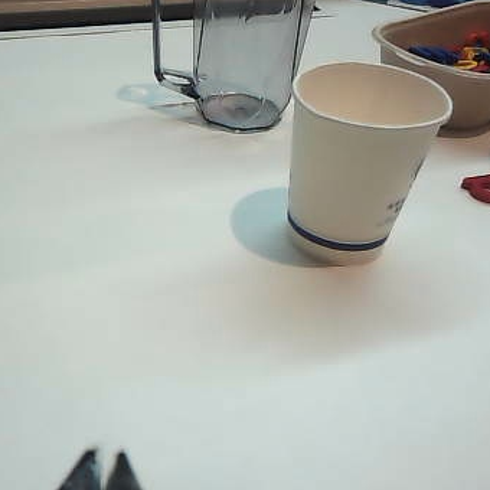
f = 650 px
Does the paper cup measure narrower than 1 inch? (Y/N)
N
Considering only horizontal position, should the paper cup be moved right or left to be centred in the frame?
left
